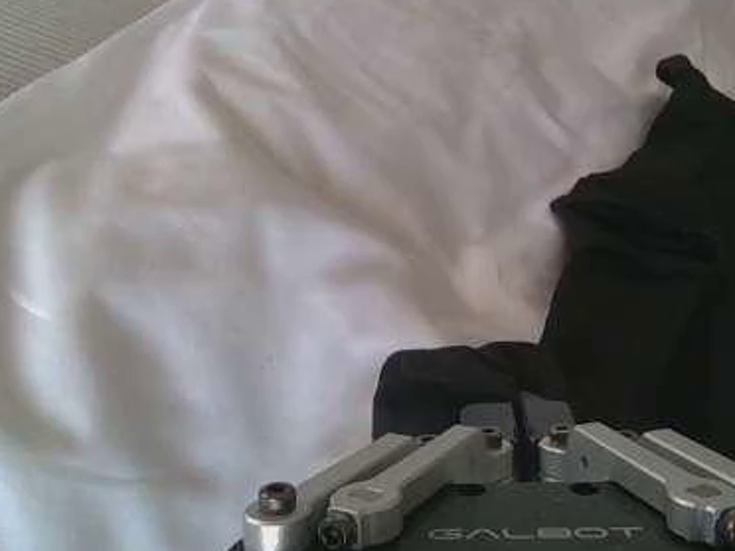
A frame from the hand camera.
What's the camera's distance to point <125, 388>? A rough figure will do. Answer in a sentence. The camera sees point <125, 388> at a depth of 26 cm.
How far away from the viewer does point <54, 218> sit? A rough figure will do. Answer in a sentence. The estimated depth of point <54, 218> from the camera is 31 cm.
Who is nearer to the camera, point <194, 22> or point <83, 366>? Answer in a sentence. Measured from the camera, the closer of point <194, 22> and point <83, 366> is point <83, 366>.
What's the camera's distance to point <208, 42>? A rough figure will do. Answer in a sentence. Relative to the camera, point <208, 42> sits at a depth of 47 cm.
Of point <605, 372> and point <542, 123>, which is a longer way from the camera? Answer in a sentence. Comparing how far point <605, 372> and point <542, 123> are from the camera, the farther is point <542, 123>.
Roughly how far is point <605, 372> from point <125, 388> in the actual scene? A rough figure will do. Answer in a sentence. The segment joining point <605, 372> and point <125, 388> has a length of 18 cm.
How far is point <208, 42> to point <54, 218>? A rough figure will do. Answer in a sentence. A string stretched from point <208, 42> to point <54, 218> would measure 20 cm.
